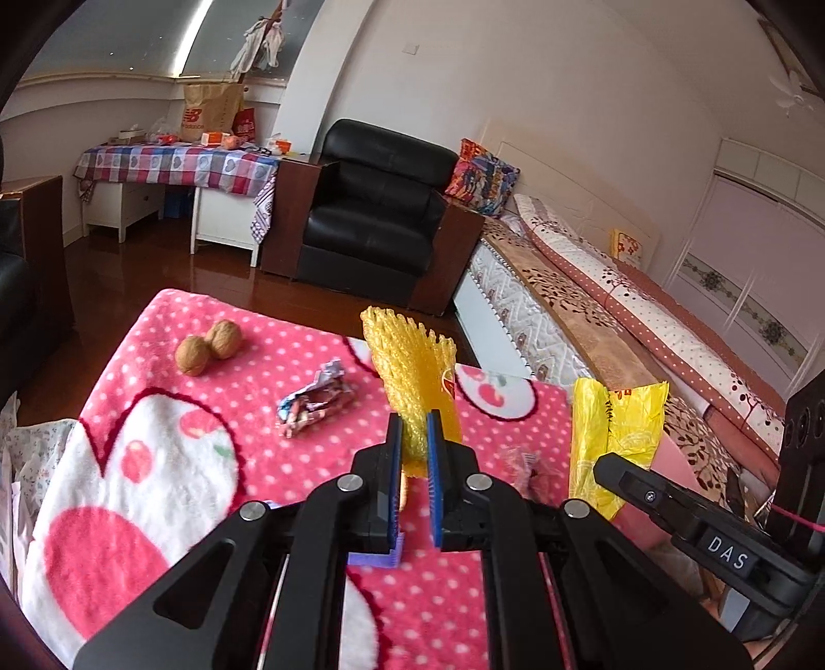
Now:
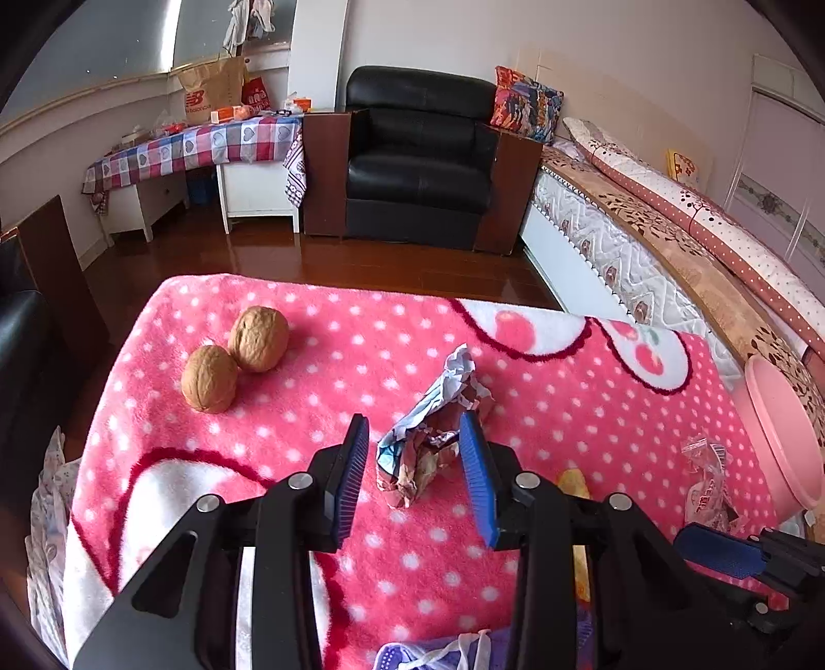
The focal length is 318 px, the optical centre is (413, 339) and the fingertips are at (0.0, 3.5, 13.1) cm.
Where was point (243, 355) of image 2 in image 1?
[214, 345]
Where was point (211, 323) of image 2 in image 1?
[194, 325]
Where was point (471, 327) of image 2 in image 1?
[351, 355]
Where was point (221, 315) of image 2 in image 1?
[201, 321]
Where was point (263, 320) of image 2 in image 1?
[229, 328]
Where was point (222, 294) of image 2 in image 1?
[204, 308]
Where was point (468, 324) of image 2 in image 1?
[350, 352]
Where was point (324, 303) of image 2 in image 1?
[265, 326]
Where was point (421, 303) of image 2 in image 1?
[323, 335]
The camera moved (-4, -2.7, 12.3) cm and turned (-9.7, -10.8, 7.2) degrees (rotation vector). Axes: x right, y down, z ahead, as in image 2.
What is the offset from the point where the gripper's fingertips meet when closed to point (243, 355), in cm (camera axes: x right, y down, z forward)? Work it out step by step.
Match in image 1: (214, 345)
Lens distortion: too large to triangulate
Estimated depth ≈ 15.0 cm
Right of the camera ≈ -9.0 cm
Down from the camera ≈ 0.8 cm
From the fingertips = (right, down, depth) − fingertips = (-9.0, 0.8, 15.0) − (0.0, 3.5, 13.1) = (-9.0, -2.7, 1.9) cm
Is that point where the fingertips would close? no
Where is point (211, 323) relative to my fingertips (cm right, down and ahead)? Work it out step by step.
Match in image 1: (194, 325)
Lens distortion: too large to triangulate
Estimated depth ≈ 17.3 cm
Right of the camera ≈ -12.9 cm
Down from the camera ≈ -1.0 cm
From the fingertips = (right, down, depth) − fingertips = (-12.9, -1.0, 17.3) − (0.0, 3.5, 13.1) = (-12.9, -4.5, 4.2) cm
Is that point where the fingertips would close? no
